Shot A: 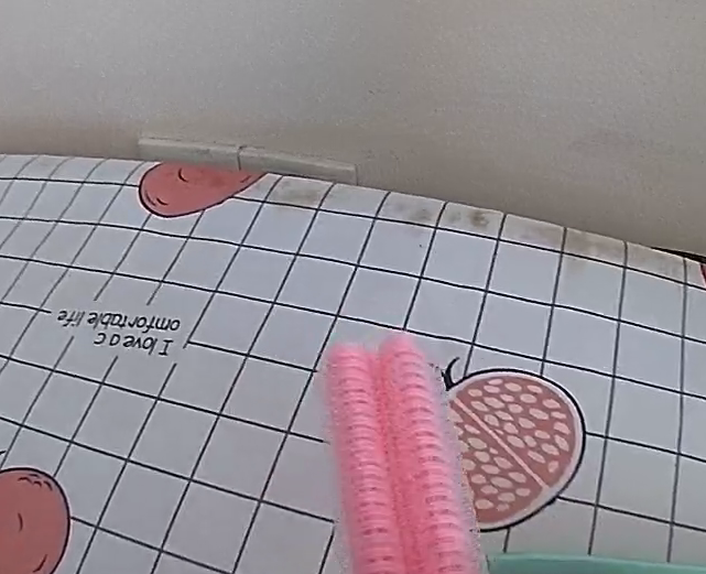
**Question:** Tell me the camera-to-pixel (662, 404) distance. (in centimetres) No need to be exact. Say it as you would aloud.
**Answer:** Twenty-four centimetres

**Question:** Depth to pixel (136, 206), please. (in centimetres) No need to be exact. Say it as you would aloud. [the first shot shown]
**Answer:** Thirty-five centimetres

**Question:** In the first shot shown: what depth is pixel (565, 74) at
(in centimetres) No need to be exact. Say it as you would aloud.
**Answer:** Thirty-four centimetres

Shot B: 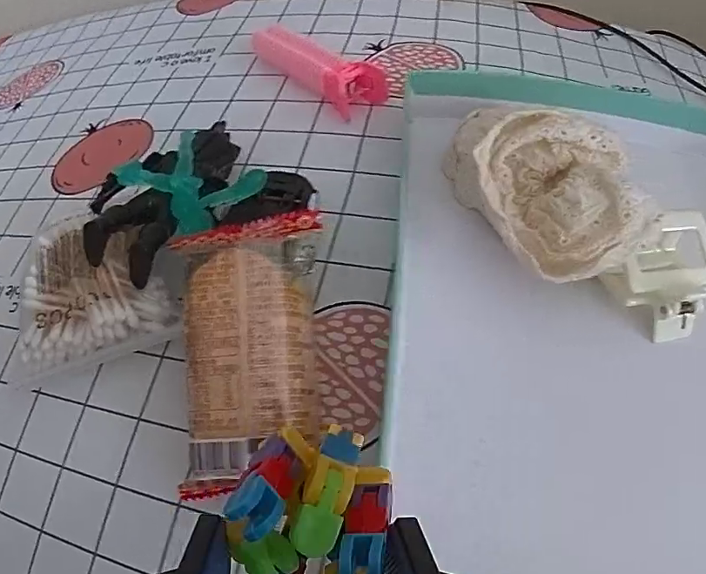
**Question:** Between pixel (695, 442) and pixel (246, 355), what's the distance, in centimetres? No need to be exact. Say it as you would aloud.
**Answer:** Eighteen centimetres

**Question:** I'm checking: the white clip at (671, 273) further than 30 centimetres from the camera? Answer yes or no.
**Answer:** No

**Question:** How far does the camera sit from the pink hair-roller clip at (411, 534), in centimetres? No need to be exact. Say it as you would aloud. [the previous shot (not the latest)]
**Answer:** Twelve centimetres

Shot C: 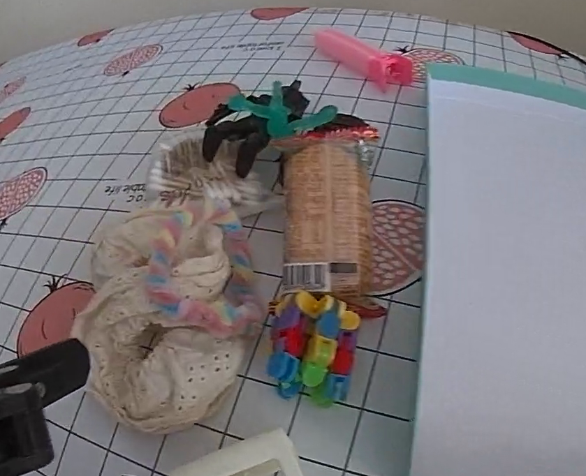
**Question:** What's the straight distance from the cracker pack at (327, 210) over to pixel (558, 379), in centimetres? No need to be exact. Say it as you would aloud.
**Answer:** Fourteen centimetres

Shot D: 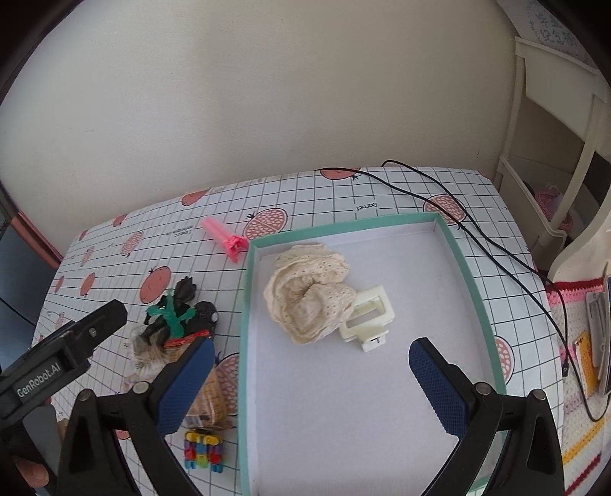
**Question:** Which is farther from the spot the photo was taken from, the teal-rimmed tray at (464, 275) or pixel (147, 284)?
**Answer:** Pixel (147, 284)

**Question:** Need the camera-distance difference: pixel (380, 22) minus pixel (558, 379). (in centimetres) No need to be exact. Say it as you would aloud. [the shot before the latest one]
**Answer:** Twenty-five centimetres

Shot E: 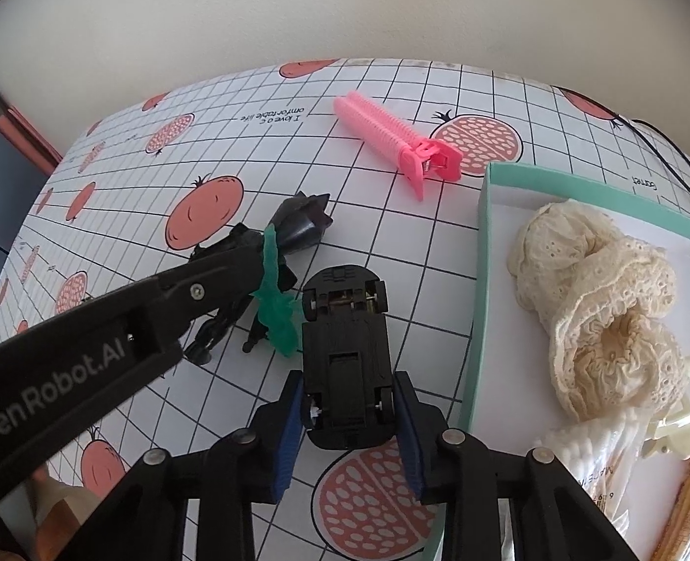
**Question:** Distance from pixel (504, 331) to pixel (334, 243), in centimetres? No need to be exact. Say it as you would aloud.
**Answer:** Ten centimetres

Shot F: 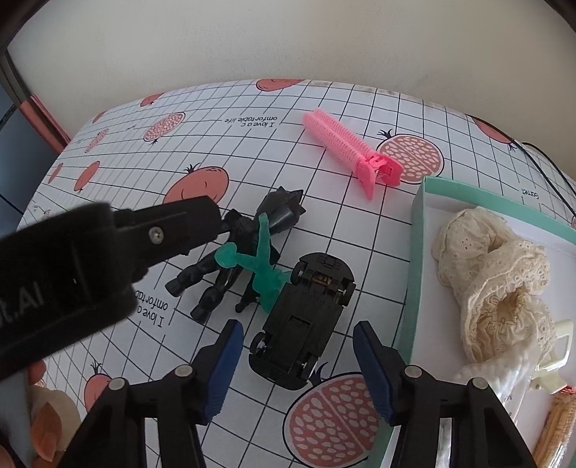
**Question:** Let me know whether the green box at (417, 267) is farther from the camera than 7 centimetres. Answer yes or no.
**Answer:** Yes

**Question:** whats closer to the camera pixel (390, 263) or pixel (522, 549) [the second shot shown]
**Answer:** Pixel (522, 549)

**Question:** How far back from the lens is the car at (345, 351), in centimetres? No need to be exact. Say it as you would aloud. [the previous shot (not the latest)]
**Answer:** Eleven centimetres

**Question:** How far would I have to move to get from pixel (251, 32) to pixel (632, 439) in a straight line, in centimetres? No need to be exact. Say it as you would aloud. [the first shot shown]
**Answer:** Thirty-one centimetres

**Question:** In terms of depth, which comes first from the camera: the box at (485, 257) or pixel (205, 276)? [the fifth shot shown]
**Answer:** Pixel (205, 276)

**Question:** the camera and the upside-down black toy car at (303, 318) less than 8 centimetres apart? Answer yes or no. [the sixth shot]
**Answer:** No

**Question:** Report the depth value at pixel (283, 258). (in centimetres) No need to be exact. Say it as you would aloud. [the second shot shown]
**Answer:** Eighteen centimetres

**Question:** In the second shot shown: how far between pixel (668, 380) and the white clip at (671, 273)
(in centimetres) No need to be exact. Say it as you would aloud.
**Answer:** Four centimetres

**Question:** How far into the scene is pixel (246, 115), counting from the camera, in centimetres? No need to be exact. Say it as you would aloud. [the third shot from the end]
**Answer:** Thirty-six centimetres

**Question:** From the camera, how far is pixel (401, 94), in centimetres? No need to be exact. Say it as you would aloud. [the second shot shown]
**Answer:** Thirty-one centimetres

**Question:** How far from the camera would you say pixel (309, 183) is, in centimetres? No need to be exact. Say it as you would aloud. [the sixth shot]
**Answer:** Nineteen centimetres

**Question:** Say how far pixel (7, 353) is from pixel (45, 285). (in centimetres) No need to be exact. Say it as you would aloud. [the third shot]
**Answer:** Five centimetres

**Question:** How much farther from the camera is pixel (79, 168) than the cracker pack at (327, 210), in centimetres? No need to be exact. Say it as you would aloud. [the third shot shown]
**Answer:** Thirteen centimetres

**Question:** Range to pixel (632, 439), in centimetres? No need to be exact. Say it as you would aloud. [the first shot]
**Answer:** Twenty-four centimetres

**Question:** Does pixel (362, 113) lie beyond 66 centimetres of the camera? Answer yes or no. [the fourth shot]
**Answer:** No

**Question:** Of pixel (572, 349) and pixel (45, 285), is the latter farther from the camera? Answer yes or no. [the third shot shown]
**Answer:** Yes

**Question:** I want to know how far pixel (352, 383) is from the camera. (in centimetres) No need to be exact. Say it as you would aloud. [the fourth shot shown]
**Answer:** Nineteen centimetres

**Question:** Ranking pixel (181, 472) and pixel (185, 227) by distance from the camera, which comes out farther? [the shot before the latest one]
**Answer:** Pixel (185, 227)

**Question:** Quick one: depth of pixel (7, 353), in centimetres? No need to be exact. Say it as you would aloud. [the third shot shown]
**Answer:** Twenty-three centimetres

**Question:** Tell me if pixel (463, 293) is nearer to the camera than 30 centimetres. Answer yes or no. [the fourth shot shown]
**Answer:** Yes

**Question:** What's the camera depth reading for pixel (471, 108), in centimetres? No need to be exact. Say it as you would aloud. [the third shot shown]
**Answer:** Thirty centimetres

